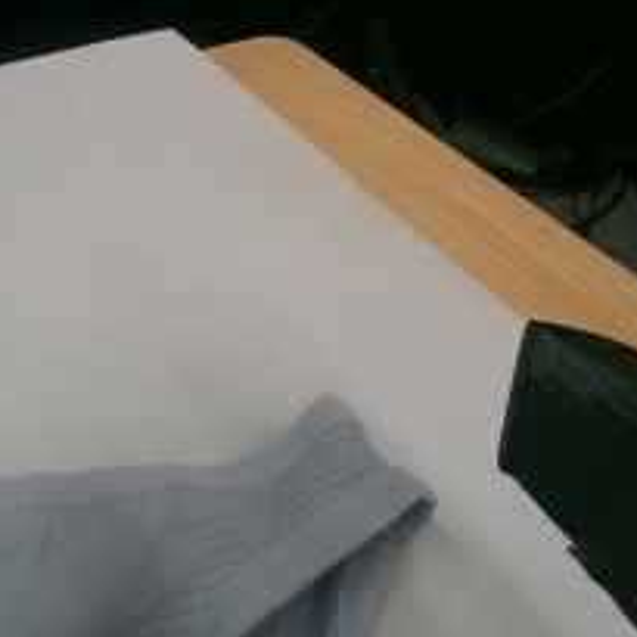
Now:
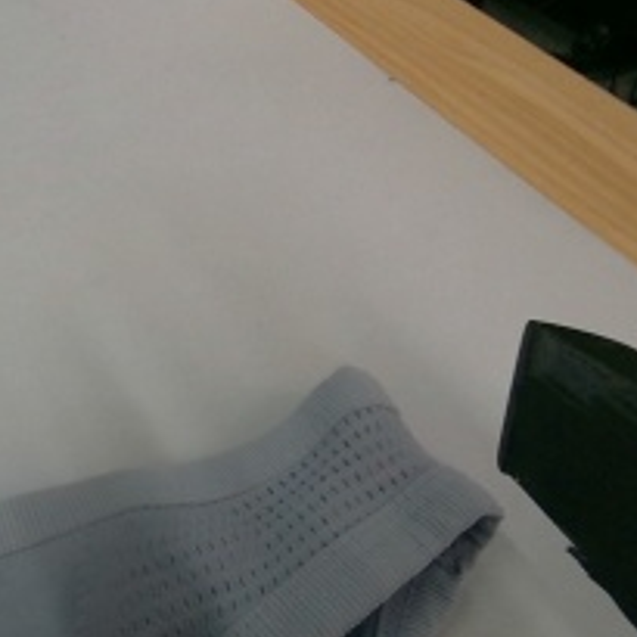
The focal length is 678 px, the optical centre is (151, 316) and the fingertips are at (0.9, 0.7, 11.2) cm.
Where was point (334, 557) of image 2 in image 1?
[315, 523]
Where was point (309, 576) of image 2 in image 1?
[297, 537]
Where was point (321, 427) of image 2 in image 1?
[309, 438]
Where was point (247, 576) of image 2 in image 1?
[247, 539]
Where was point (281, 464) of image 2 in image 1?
[280, 466]
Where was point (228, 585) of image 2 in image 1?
[231, 545]
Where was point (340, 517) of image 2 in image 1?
[321, 496]
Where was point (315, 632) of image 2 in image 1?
[292, 577]
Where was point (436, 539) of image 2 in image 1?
[387, 513]
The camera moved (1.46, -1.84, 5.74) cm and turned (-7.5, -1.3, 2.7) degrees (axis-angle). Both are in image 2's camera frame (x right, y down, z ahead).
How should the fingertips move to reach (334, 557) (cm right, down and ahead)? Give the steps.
Same point in image 1: (315, 523)
Lens distortion: small
With the camera's turn undone = (315, 523) rotated by (7.5, 1.3, -2.7) degrees = (334, 422)
Disparity in y = 422 - 557 = -135 px
Pixels from centre = 422 - 316 = 106 px
Depth = (focal length * move down - pixels from centre * move ahead) / disparity = (678 * (-1.84) - 106 * 5.74) / (-135) = (-1247.52 - 608.44) / (-135) = -1855.96 / (-135) = 13.7 cm
Right of the camera = (x - centre x) * depth / focal length = (334 - 151) * 13.7 / 678 = 3.7 cm
Down from the camera = (y - centre y) * depth / focal length = (557 - 316) * 13.7 / 678 = 4.9 cm
Offset = (right, down, depth) - fingertips = (3.7, 4.9, 13.7) - (0.9, 0.7, 11.2) = (2.8, 4.2, 2.5) cm
Between the fingers? no
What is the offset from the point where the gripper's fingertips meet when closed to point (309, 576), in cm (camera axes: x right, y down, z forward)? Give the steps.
Same point in image 1: (297, 537)
Lens distortion: small
With the camera's turn undone = (297, 537) rotated by (7.5, 1.3, -2.7) degrees = (316, 436)
Disparity in y = 436 - 576 = -140 px
Pixels from centre = 436 - 316 = 120 px
Depth = (focal length * move down - pixels from centre * move ahead) / disparity = (678 * (-1.84) - 120 * 5.74) / (-140) = (-1247.52 - 688.8) / (-140) = -1936.32 / (-140) = 13.8 cm
Right of the camera = (x - centre x) * depth / focal length = (309 - 151) * 13.8 / 678 = 3.2 cm
Down from the camera = (y - centre y) * depth / focal length = (576 - 316) * 13.8 / 678 = 5.3 cm
Offset = (right, down, depth) - fingertips = (3.2, 5.3, 13.8) - (0.9, 0.7, 11.2) = (2.3, 4.6, 2.6) cm
Between the fingers? no
